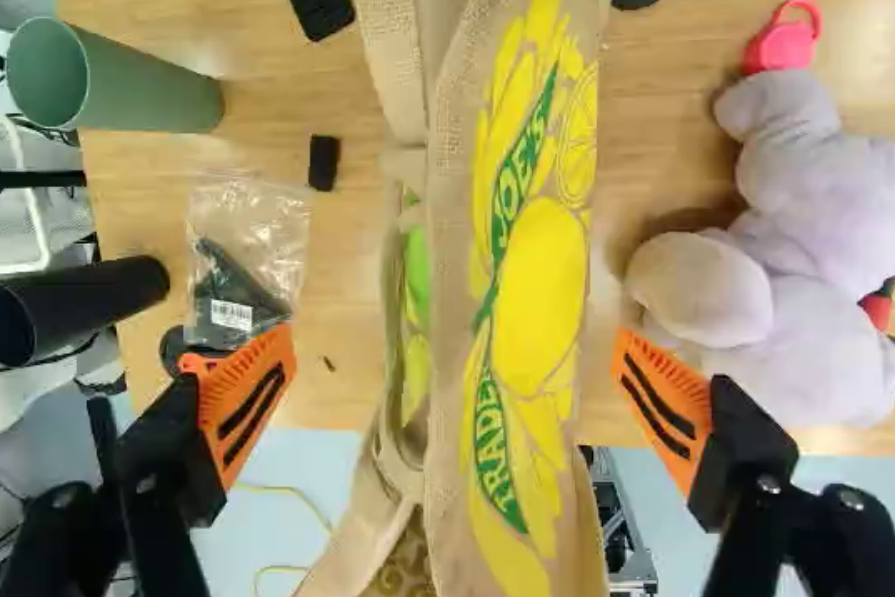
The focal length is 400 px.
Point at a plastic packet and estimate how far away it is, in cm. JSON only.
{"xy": [250, 260], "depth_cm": 48.8}
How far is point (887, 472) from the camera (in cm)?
110.0
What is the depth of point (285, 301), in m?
0.494
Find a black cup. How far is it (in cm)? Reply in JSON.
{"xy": [67, 307], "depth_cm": 38.5}
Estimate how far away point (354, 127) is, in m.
0.442
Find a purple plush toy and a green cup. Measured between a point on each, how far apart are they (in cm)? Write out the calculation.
Purple plush toy: at (837, 225), depth: about 28.4 cm
Green cup: at (110, 79), depth: about 31.7 cm
Offset in the image plane: about 57.0 cm
Depth offset = 31.7 - 28.4 = 3.3 cm
Total distance = sqrt(offset in the image plane^2 + depth offset^2) = sqrt(57.0^2 + 3.3^2) = 57.1 cm
